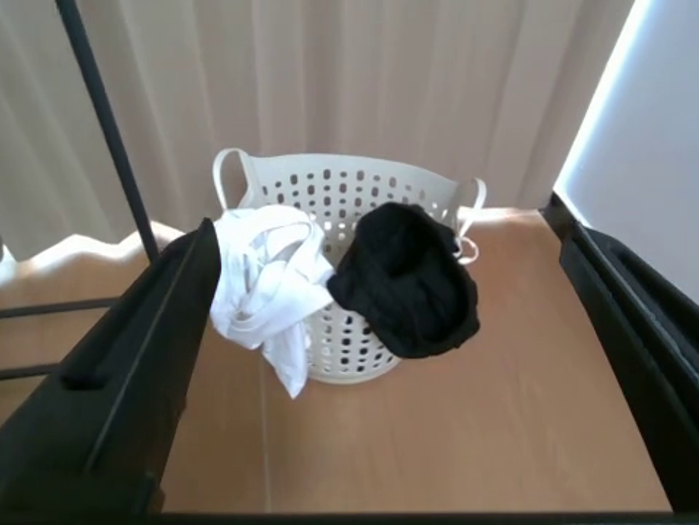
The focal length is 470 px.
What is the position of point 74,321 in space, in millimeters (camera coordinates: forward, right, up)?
(1048, -601, -129)

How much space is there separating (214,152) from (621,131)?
93.4 centimetres

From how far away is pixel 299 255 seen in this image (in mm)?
735

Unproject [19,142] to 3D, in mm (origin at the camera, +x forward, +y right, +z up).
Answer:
(982, -677, 247)

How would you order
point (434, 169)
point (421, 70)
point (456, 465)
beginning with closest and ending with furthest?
1. point (456, 465)
2. point (421, 70)
3. point (434, 169)

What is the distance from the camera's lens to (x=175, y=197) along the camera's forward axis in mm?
1119

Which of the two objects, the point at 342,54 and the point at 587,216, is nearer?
the point at 342,54

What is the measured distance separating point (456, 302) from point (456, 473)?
36.3 centimetres

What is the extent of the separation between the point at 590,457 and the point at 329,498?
0.496m

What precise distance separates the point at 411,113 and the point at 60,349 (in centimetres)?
91.0

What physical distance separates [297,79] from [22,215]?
690mm

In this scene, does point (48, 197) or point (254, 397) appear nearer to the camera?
point (254, 397)

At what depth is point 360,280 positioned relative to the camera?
690 mm

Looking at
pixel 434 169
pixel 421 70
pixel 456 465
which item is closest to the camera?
pixel 456 465

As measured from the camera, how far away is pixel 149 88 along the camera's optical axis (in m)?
0.928

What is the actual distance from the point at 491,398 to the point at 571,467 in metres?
0.184

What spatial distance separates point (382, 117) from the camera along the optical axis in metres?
1.065

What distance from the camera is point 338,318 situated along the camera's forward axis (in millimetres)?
753

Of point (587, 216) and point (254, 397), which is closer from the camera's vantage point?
point (254, 397)

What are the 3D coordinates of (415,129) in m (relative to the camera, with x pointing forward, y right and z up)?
(1.104, 0.155, 0.311)

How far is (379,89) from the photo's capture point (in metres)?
1.016

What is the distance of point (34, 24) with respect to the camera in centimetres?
83.3

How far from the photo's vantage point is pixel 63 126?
3.138 ft
